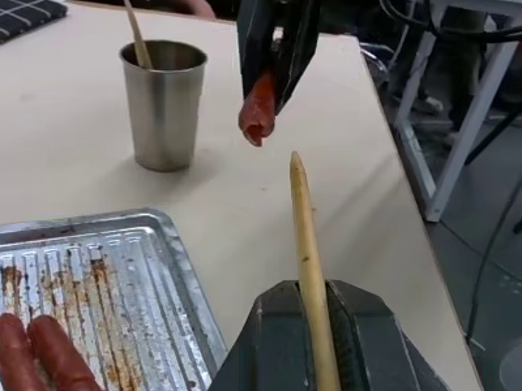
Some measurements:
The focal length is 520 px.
Q1. Suppose the cup near 163,93 were placed in the reddish-brown sausage near 24,386's spot. Would it appear smaller in the camera image than it does now?
A1. no

Q2. If a robot sorting these two by position mixed up its rule and ordered them right-to-left instead of left-to-right, which comes first, the reddish-brown sausage near 24,386 or the cup near 163,93?
A2. the cup

Q3. With view-space z negative in front of the camera, would the cup near 163,93 or the reddish-brown sausage near 24,386 have a z of smaller magnitude? Answer the cup near 163,93 or the reddish-brown sausage near 24,386.
A3. the reddish-brown sausage

Q4. From the camera's view, is the claim 'the cup near 163,93 is not left of the reddish-brown sausage near 24,386' mistaken?
A4. no

